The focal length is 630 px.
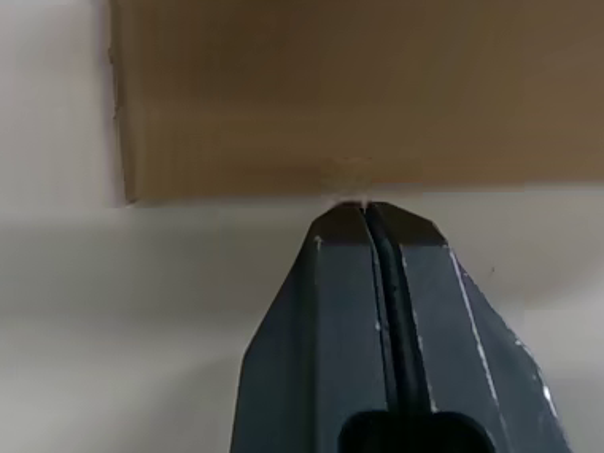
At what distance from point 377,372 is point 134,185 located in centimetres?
7.3

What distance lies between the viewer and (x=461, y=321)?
6.5 cm

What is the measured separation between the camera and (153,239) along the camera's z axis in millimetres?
116

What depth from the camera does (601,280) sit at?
0.412ft

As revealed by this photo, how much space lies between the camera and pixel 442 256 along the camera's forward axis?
0.238 ft

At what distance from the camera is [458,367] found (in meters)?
0.06

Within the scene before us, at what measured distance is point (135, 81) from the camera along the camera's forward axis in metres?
0.09

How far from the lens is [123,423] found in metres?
0.10

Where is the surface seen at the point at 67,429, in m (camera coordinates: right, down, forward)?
(-0.036, 0.031, 0.099)

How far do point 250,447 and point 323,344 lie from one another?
11 millimetres

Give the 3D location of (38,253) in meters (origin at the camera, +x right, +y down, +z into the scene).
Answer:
(-0.047, 0.005, 0.114)

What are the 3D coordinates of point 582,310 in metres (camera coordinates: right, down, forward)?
(0.054, 0.016, 0.121)

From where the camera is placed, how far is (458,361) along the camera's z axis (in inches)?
2.42

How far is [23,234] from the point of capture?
11.6 centimetres
